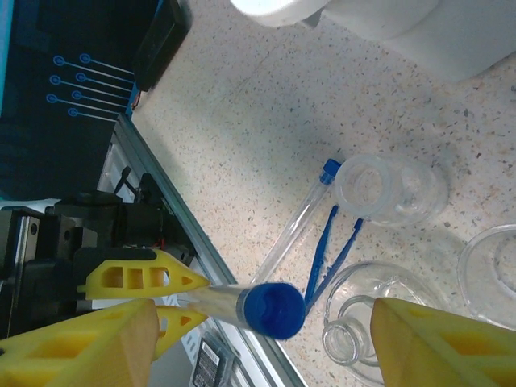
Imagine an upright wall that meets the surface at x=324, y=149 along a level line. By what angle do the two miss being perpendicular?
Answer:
0°.
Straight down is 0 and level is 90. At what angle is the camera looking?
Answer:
47°.
